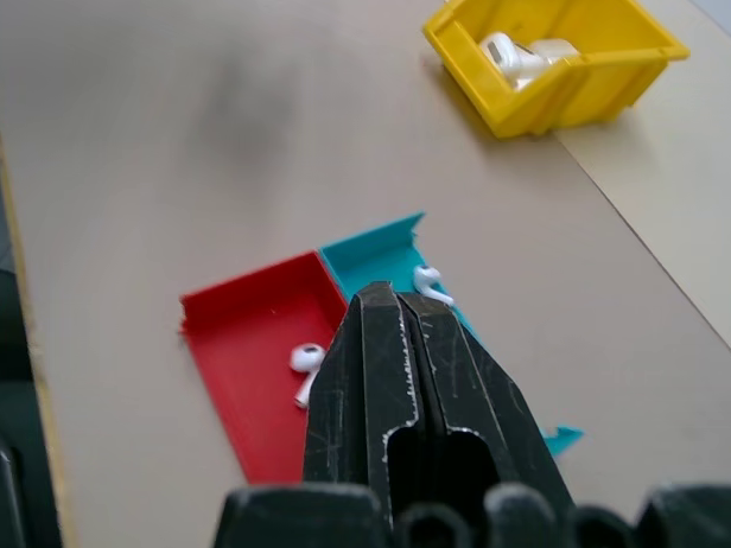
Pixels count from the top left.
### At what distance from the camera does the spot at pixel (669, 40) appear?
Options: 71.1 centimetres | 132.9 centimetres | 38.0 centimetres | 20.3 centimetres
38.0 centimetres

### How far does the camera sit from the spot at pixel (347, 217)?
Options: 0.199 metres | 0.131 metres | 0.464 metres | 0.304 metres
0.304 metres

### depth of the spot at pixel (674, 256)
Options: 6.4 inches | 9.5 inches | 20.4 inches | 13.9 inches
13.9 inches

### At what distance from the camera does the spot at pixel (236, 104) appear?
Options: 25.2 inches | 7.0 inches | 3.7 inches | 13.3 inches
13.3 inches

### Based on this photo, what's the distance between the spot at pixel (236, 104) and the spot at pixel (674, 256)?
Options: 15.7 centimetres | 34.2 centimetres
34.2 centimetres

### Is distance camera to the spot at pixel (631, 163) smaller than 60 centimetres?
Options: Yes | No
Yes

